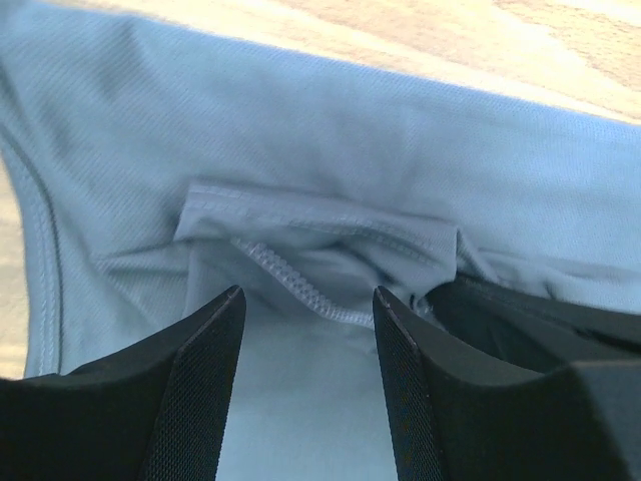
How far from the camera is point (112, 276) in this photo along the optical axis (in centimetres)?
15.5

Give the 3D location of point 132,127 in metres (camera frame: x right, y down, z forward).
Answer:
(-0.071, -0.044, 0.145)

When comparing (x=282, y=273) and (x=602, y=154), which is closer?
(x=282, y=273)

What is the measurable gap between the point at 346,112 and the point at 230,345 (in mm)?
100

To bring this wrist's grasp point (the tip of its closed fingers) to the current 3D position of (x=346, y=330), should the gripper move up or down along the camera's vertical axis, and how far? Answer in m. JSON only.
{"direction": "down", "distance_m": 0.019}

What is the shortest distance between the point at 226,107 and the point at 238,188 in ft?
0.104

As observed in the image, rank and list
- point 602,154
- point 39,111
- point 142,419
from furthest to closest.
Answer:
1. point 602,154
2. point 39,111
3. point 142,419

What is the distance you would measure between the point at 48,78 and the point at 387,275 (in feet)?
0.477

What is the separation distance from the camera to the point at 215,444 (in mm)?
109

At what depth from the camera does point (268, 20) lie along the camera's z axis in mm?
146

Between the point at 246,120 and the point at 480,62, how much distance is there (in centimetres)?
10.0

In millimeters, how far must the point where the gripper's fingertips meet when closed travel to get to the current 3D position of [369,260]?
30

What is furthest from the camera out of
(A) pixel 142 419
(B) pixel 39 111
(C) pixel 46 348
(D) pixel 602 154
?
(D) pixel 602 154

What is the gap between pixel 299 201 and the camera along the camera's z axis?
151 millimetres

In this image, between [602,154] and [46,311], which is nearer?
[46,311]

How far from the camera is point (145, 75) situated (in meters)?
0.143

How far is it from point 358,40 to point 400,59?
0.019 metres

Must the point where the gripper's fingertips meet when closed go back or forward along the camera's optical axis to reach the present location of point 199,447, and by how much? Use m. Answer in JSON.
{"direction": "back", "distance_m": 0.054}

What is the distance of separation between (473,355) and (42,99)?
16.2 cm

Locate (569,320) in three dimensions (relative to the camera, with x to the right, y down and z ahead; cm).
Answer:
(8.3, 2.5, 13.0)

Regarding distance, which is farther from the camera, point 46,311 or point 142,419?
point 46,311

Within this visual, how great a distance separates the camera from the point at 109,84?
0.141 m

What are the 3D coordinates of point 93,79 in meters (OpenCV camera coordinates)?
(-0.083, -0.060, 0.140)

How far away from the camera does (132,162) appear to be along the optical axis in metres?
0.147

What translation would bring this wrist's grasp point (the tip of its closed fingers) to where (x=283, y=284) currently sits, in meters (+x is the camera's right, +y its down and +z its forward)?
(-0.009, -0.003, 0.006)

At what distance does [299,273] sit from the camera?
0.159 meters

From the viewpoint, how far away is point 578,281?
19.4cm
